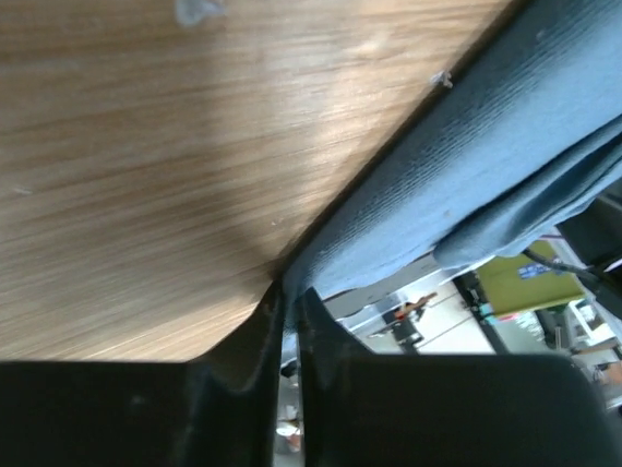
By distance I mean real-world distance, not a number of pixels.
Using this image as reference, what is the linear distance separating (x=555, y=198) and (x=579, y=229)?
30.0cm

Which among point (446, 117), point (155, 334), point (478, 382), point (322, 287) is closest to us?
point (478, 382)

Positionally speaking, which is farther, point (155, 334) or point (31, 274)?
point (155, 334)

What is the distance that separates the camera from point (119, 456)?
0.029 metres

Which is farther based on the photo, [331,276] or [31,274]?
[331,276]

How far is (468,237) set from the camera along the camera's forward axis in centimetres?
19.4

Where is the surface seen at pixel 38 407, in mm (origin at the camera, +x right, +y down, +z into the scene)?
(-20, 13, 31)

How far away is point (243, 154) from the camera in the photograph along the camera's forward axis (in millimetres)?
60

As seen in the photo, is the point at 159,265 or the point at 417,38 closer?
the point at 417,38

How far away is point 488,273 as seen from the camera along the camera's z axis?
1087 millimetres

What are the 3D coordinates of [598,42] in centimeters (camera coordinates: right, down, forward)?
(5.0, -3.4, 7.6)

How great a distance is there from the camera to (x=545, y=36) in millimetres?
64

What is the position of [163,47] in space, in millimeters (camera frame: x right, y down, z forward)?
(-13, -16, 37)

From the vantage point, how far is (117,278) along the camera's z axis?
0.077 m

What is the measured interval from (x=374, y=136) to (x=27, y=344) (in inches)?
3.17

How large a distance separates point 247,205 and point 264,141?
1.9 cm

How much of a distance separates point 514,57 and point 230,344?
0.073 m

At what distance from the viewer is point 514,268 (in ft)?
3.372

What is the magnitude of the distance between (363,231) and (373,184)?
0.026 m

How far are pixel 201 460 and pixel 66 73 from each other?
34 mm

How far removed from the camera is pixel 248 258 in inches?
4.20

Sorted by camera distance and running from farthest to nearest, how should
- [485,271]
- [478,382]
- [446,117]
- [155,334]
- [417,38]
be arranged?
1. [485,271]
2. [155,334]
3. [446,117]
4. [417,38]
5. [478,382]

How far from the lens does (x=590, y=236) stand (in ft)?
1.417
